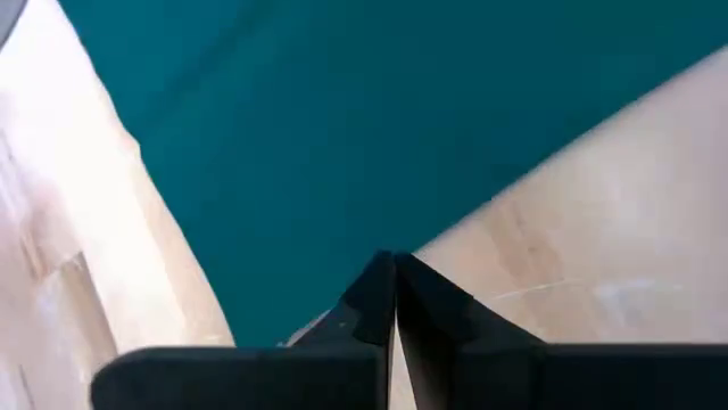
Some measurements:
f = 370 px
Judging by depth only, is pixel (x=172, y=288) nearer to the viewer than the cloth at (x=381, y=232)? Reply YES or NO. NO.
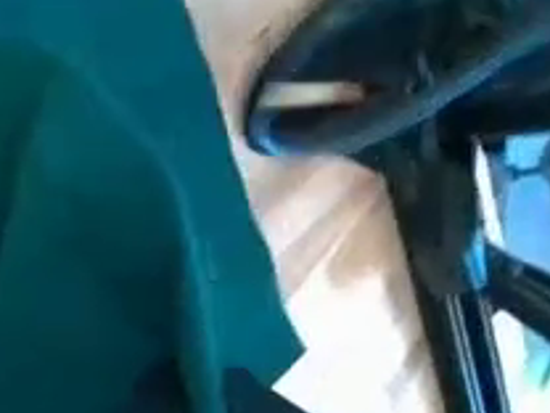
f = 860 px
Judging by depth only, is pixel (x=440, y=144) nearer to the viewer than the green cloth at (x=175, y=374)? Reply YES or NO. NO.
